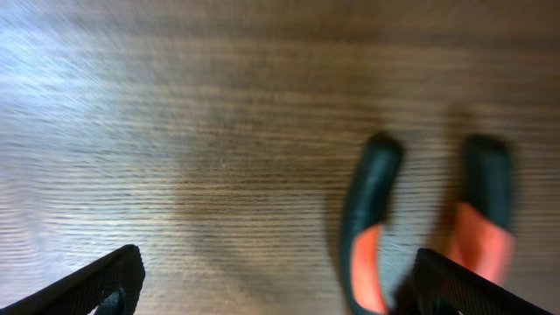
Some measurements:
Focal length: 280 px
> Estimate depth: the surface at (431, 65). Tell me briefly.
9.4 cm.
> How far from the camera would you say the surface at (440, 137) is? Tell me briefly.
The surface at (440, 137) sits about 10.1 cm away.
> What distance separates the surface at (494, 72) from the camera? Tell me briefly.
Its depth is about 9.5 cm.
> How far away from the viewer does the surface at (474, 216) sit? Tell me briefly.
It's 9.7 cm away.
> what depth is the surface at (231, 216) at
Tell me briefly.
I'd estimate 11.1 cm.
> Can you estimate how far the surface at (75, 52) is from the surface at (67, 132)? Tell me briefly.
Around 2.9 cm.
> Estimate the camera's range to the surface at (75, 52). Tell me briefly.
I'd say 9.4 cm.
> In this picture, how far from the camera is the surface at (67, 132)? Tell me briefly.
Roughly 10.2 cm.
